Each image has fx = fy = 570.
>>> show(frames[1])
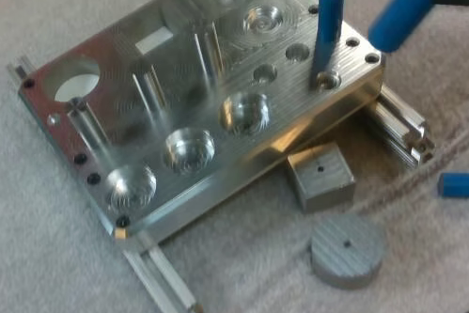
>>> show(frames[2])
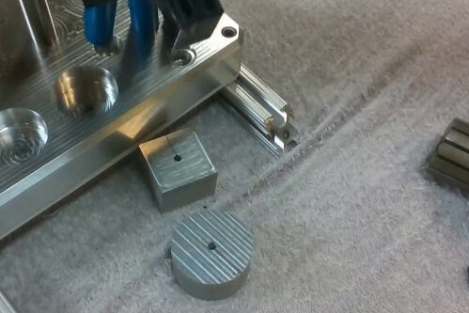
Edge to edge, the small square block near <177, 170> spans 4.2cm.
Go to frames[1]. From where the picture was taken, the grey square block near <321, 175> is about 42.8cm away.
